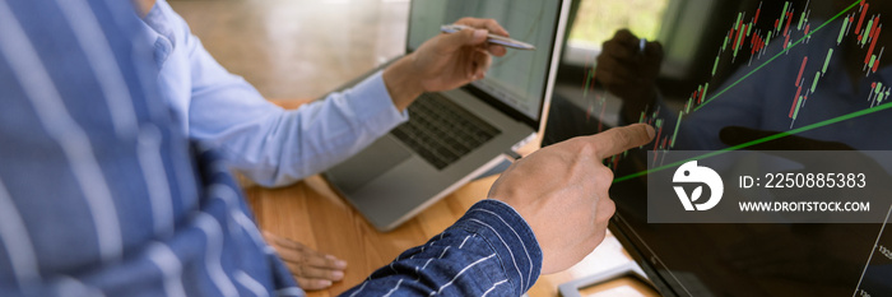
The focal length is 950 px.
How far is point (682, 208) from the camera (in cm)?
95.2
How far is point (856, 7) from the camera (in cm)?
77.9
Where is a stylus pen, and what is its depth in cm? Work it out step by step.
Pixel: (489, 37)
Opposite edges: (440, 26), (534, 49)
Apparent size = √((534 - 440)² + (49 - 26)²) = 97 px
Real size ≈ 12.5 cm
Distance from the camera = focal length · real size / apparent size = 950 · 12.5 / 97 = 122.4 cm
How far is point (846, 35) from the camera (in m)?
0.787
